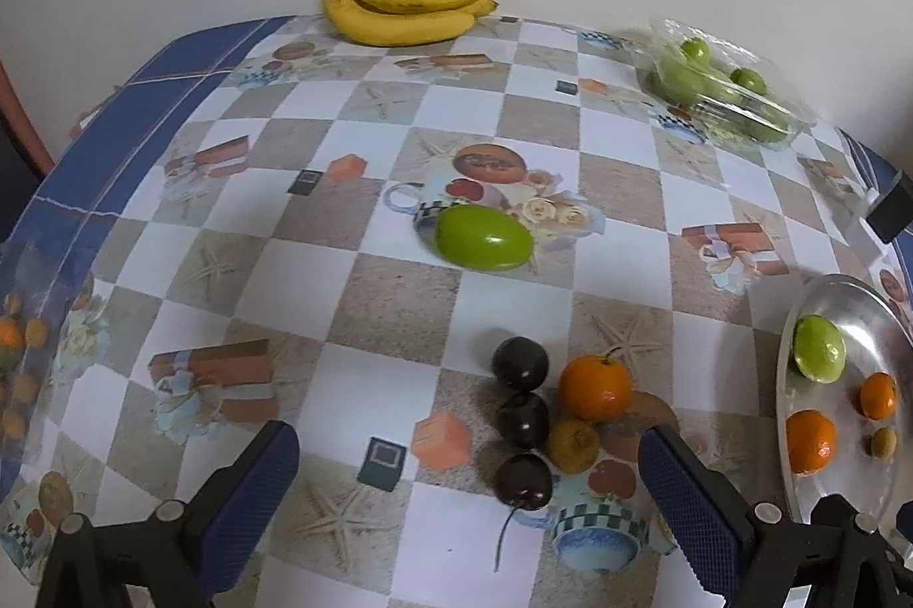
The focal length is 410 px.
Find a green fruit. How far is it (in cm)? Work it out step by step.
Pixel: (474, 236)
Edge pixels: (436, 230), (533, 246)
Span in the image = √((533 - 436)² + (246 - 230)²) = 98 px
Real span ≈ 5.6 cm
Distance from the camera = focal length · real span / span in the image = 410 · 5.6 / 98 = 23.4 cm
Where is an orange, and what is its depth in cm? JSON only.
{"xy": [803, 444], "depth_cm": 16.4}
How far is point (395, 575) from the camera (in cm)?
16.4
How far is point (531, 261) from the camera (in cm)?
24.9
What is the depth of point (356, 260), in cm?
24.6
